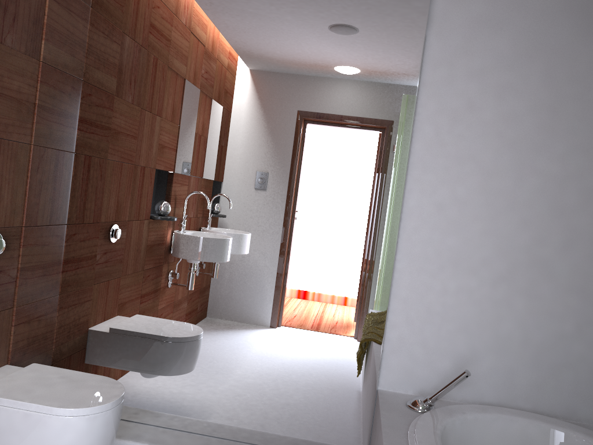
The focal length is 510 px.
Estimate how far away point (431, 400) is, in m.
1.901
